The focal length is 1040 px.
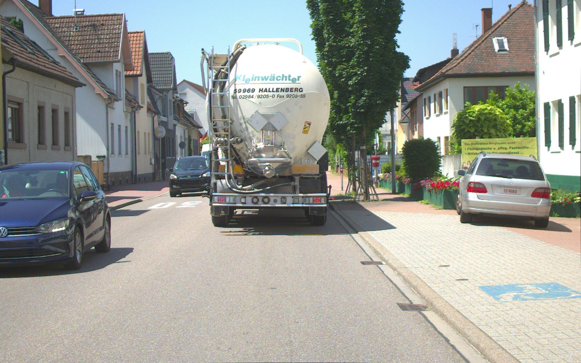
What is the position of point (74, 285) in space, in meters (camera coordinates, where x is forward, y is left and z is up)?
(12.86, 2.65, -1.33)

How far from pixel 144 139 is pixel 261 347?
51.8 metres

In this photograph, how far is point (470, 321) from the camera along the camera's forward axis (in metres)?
9.62

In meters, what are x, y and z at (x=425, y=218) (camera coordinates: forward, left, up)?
(23.55, -3.10, -0.92)

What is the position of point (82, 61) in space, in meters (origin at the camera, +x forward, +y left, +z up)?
(50.00, 9.94, 5.58)

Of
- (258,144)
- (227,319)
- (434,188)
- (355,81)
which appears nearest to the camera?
(227,319)

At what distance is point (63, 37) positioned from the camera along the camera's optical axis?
50.0 metres

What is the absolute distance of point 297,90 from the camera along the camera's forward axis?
19.9 metres

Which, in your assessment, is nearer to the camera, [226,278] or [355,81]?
[226,278]

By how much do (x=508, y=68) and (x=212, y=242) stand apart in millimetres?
43290

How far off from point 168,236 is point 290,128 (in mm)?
3254

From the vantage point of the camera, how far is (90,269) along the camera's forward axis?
14.9 meters

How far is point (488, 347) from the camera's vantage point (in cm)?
828

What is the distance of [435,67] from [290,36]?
192ft

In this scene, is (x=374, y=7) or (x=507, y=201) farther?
(x=374, y=7)

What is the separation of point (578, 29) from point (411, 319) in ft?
83.5

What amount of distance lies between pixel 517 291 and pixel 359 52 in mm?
20136

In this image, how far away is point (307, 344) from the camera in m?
8.66

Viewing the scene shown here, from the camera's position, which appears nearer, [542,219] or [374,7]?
[542,219]

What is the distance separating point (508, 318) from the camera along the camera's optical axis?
381 inches

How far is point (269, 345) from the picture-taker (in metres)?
8.62

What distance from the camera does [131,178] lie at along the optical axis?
5551 cm

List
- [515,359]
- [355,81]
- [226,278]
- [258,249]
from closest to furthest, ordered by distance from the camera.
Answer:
[515,359] → [226,278] → [258,249] → [355,81]
